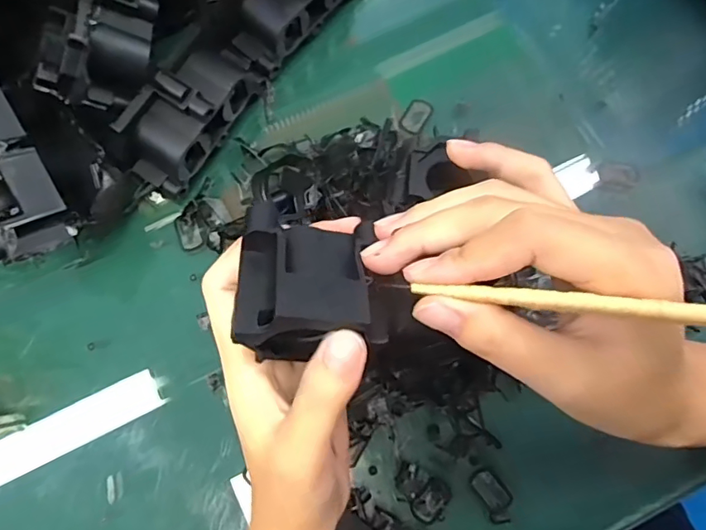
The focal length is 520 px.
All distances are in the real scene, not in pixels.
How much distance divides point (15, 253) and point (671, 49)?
47.5 cm

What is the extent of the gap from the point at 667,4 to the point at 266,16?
306mm

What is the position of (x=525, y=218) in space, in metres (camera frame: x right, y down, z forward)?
(0.051, -0.014, 0.156)

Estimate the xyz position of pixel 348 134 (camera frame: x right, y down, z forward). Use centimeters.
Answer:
(-0.3, -8.1, 32.1)

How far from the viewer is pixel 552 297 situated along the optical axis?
157 millimetres

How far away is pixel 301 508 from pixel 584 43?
1.481 ft

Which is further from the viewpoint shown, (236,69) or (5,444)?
(5,444)

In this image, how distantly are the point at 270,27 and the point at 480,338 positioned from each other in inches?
9.56

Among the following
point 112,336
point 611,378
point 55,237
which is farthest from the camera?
point 112,336

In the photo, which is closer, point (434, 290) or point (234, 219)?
point (434, 290)

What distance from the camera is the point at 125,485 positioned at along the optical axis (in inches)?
11.91

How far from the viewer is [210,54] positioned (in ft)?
1.051

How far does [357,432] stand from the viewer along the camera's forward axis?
1.004 feet

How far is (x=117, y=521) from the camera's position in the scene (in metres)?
0.300

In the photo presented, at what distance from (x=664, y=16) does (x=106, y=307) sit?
48.6 centimetres

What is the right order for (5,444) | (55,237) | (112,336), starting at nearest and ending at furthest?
1. (55,237)
2. (112,336)
3. (5,444)

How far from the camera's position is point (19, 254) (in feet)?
0.817

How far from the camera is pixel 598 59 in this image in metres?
0.455

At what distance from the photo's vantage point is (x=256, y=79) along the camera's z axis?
0.334m

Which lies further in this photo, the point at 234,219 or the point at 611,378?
the point at 234,219

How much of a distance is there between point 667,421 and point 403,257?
0.360 feet

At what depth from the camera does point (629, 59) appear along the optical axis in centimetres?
44.0

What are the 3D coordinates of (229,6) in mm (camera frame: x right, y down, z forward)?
(-76, -159, 315)
